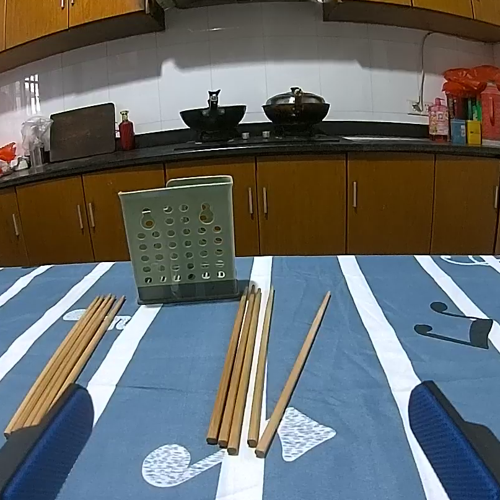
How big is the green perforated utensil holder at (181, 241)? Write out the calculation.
Real size ~ 12.7 cm
Edge pixels: (127, 245), (234, 236)
Size in the image = sqrt((234 - 127)**2 + (245 - 236)**2) = 107 px
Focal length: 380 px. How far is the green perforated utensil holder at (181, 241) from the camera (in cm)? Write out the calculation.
Depth = focal length * real size / size in the image = 380 * 12.7 / 107 = 45.1 cm
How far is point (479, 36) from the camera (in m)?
1.593
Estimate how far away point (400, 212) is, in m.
1.565
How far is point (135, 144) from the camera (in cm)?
196.9
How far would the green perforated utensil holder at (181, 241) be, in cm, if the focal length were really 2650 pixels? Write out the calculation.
Depth = focal length * real size / size in the image = 2650 * 12.7 / 107 = 314.5 cm
